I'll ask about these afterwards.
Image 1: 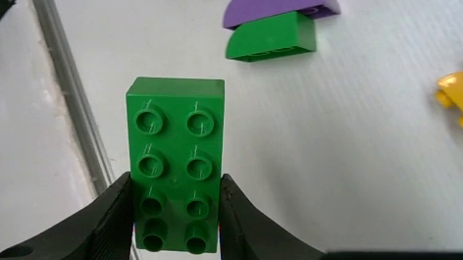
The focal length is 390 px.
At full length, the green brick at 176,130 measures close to 6.3 centimeters.
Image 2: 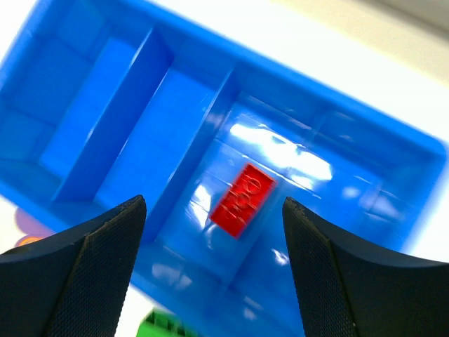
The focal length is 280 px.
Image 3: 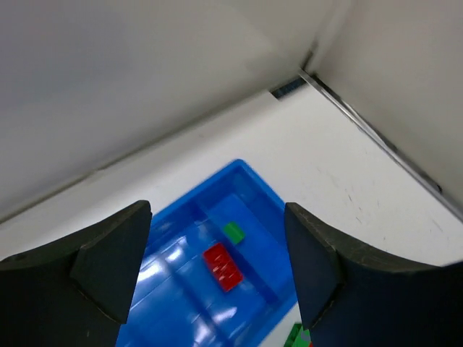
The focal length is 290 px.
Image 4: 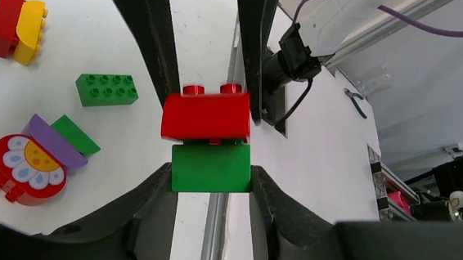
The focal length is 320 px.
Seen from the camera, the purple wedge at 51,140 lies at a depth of 28.9 centimeters.
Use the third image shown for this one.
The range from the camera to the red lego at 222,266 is 41.0 centimeters.
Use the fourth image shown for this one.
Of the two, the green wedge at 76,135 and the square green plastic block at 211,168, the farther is the green wedge.
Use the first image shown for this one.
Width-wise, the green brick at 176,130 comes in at 3.0 centimeters.
